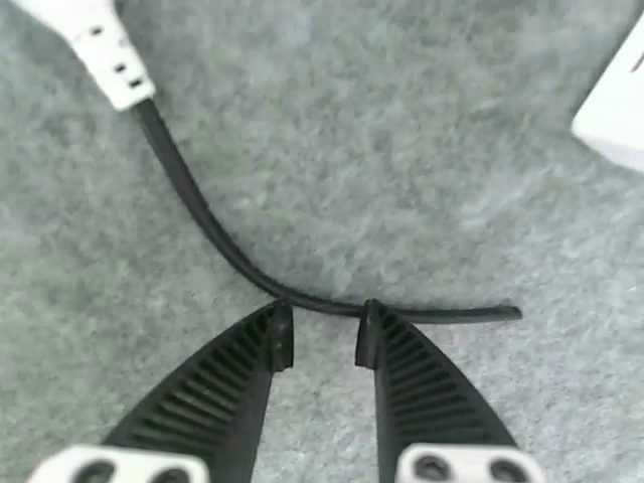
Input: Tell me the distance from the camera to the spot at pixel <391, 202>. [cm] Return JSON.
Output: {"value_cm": 12.0}
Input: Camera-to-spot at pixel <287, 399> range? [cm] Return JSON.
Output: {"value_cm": 13.5}
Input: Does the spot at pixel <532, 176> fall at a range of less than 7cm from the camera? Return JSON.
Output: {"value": false}
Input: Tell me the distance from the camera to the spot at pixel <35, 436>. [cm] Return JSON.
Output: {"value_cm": 12.8}
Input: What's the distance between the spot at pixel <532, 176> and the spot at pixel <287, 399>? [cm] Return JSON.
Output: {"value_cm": 9.4}
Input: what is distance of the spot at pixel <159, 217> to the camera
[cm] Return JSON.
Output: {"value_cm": 11.3}
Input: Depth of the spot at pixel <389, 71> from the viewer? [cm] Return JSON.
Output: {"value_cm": 10.9}
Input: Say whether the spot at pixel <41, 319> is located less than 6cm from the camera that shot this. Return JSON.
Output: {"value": false}
